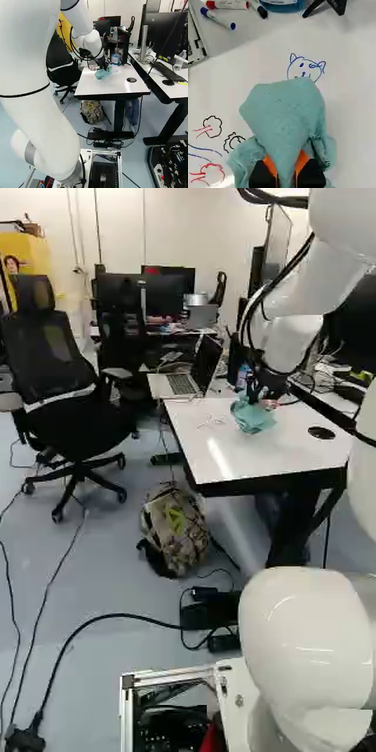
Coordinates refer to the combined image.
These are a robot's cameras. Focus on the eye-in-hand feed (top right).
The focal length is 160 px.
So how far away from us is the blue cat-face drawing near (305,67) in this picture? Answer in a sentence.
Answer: From where the picture was taken, the blue cat-face drawing near (305,67) is about 36.3 centimetres away.
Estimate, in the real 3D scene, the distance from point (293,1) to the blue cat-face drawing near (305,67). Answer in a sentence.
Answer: The vector from point (293,1) to the blue cat-face drawing near (305,67) has a length of 16.4 centimetres.
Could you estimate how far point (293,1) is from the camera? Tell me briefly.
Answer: The image puts point (293,1) at a depth of 42.1 centimetres.
